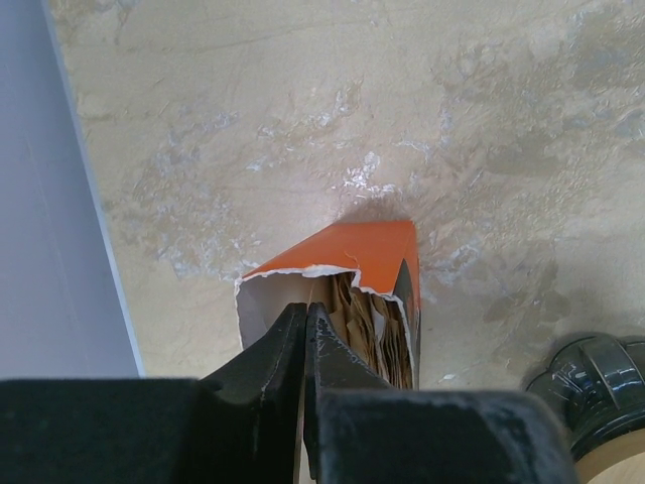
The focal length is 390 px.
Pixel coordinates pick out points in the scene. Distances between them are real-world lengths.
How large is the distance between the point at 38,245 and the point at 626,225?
15.29 inches

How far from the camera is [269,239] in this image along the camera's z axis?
26.8 cm

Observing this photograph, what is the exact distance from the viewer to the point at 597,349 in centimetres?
17.2

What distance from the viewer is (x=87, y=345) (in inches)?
12.39

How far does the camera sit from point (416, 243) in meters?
0.242

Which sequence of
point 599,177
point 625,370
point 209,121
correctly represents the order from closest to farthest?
point 625,370 → point 599,177 → point 209,121

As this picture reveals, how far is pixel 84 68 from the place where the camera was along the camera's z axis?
27.8cm

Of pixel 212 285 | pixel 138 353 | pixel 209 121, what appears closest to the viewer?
pixel 209 121

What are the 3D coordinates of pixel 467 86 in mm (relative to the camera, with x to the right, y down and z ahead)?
(80, -91, 222)

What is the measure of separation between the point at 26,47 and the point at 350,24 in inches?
9.77

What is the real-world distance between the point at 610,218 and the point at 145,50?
1.015 ft

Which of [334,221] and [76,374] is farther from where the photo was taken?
[76,374]

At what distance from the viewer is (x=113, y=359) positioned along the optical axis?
33.4 cm

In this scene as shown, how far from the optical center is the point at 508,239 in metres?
0.232

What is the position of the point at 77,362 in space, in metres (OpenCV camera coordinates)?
(-0.197, 0.092, 0.305)

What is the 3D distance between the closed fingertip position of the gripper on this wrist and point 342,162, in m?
0.126

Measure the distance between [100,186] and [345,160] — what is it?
0.617 feet

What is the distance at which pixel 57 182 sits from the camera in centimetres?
30.6

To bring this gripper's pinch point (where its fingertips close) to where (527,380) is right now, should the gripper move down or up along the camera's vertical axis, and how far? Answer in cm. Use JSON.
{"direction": "down", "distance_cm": 6.0}

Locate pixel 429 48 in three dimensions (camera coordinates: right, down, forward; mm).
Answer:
(59, -112, 223)

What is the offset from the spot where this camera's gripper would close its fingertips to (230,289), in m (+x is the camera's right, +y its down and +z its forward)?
(-0.062, 0.007, 0.135)

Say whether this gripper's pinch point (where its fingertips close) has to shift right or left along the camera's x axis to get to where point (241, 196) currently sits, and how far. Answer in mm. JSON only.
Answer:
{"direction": "left", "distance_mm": 50}

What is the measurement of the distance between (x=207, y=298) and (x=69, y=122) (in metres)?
0.172

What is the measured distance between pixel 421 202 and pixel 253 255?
0.119m

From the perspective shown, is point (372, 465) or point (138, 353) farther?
point (138, 353)

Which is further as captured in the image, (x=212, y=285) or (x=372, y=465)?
(x=212, y=285)

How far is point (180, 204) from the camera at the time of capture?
0.280 meters
